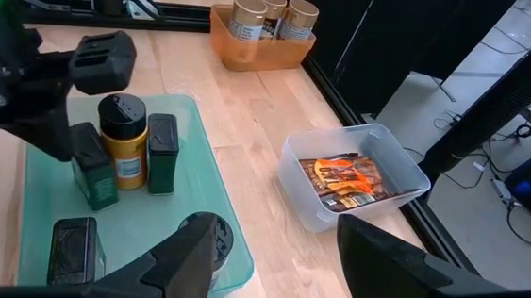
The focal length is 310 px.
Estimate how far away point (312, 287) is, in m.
0.35
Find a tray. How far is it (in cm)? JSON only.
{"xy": [138, 222], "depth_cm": 34.8}
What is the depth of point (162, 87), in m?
0.50
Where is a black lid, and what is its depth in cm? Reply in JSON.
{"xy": [121, 107], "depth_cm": 29.5}
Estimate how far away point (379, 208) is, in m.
0.40
